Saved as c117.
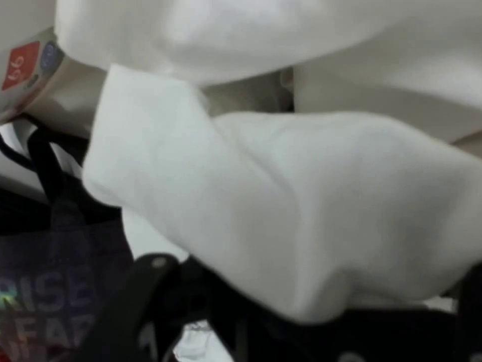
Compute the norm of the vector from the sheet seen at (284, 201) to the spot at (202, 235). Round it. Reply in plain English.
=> Close to 1 inch.
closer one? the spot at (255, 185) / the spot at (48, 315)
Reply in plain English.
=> The spot at (255, 185) is closer.
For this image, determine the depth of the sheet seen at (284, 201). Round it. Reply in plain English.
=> About 4 inches from the camera.
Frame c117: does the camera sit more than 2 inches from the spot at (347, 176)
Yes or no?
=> yes
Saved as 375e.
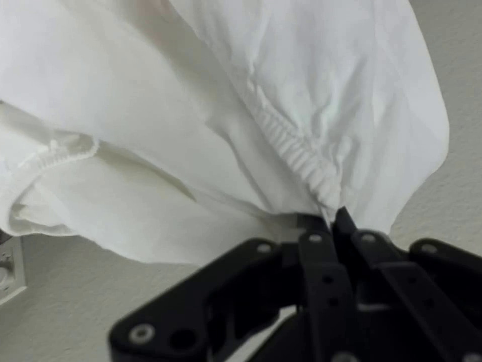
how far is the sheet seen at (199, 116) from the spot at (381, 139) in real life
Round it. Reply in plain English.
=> Approximately 3 inches.
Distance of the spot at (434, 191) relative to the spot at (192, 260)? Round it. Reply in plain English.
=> I'd say 16 inches.
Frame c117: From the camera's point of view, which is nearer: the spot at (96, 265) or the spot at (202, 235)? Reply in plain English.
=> The spot at (202, 235), by the look of it.
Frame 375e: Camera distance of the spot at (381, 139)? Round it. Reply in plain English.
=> I'd say 6 inches.
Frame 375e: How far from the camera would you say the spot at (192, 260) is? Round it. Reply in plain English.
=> The spot at (192, 260) sits about 6 inches away.
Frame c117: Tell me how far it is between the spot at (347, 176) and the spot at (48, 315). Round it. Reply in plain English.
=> Roughly 11 inches in a straight line.
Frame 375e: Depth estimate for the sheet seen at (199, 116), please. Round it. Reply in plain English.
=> That's 6 inches.
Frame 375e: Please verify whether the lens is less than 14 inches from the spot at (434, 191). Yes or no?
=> no
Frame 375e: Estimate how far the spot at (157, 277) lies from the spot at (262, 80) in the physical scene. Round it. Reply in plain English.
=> Looks like 18 inches.
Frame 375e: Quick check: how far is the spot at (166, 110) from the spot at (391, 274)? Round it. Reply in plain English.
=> Around 4 inches.
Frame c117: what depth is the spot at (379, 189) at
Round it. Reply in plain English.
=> Roughly 4 inches from the viewpoint.
